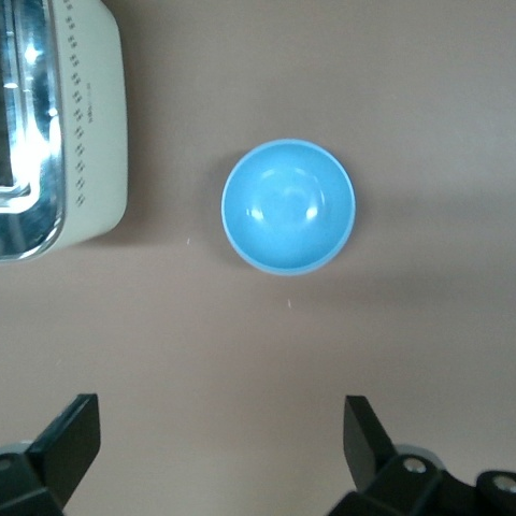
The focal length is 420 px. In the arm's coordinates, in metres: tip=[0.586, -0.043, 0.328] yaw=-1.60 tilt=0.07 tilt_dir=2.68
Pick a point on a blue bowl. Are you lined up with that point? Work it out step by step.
Blue bowl: pixel (288, 196)
Going straight down, the gripper lands at: (247, 272)
Error right in the image ≈ 0.047 m
Error up in the image ≈ 0.087 m
Image right, in the arm's axes = (cos(yaw), sin(yaw)) = (cos(-1.60), sin(-1.60)) = (-0.029, -1.000)
Image up, in the arm's axes = (-sin(yaw), cos(yaw)) = (1.000, -0.029)
Move = error right · image right + error up · image up = 0.047 · (-0.029, -1.000) + 0.087 · (1.000, -0.029) = (0.086, -0.050) m
New position = tip + move = (0.586, -0.043) + (0.086, -0.050) = (0.672, -0.093) m
Length of the move = √(0.086² + (-0.050)²) = 0.099 m
Lined up (within 0.02 m)? 0.099 ≥ 0.02, so no
